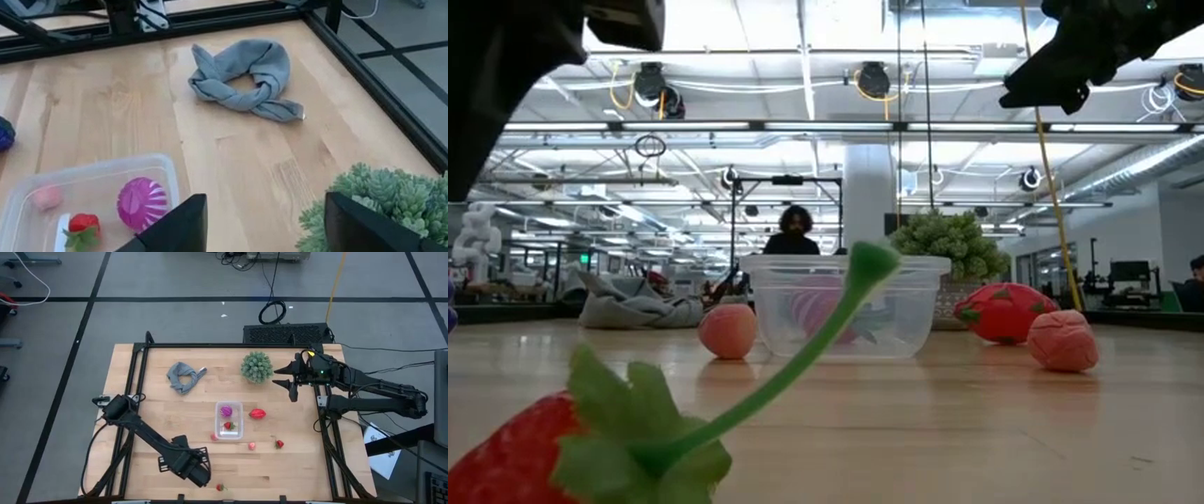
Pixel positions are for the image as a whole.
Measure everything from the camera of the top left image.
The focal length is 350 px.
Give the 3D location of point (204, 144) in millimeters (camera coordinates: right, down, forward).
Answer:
(-26, 26, 473)

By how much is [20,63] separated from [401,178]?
673 millimetres

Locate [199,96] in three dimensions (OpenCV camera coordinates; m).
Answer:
(-0.036, -0.044, 0.535)

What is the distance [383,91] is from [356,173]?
0.940ft

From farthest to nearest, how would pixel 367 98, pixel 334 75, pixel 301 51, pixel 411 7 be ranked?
1. pixel 411 7
2. pixel 301 51
3. pixel 334 75
4. pixel 367 98

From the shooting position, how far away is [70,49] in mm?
673

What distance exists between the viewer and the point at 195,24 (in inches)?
27.68

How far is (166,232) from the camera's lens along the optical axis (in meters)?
0.075

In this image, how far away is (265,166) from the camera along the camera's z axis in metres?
0.435

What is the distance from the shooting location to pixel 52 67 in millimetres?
644

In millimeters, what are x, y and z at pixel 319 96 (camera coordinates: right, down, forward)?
(150, -45, 541)

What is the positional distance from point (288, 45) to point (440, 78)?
177.1 cm

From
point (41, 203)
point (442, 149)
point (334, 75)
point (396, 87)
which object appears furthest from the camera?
point (396, 87)

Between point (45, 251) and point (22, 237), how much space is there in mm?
28

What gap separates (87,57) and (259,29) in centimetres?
34.0

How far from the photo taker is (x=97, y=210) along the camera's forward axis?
39.8 cm

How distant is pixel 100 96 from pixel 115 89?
29 mm

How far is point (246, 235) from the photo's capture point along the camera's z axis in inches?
14.33

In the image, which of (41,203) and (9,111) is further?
(9,111)

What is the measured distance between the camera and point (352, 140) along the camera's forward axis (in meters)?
0.463

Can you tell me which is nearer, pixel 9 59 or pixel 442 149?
pixel 442 149

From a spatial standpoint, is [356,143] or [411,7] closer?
[356,143]

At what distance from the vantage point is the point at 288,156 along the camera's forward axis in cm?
44.7
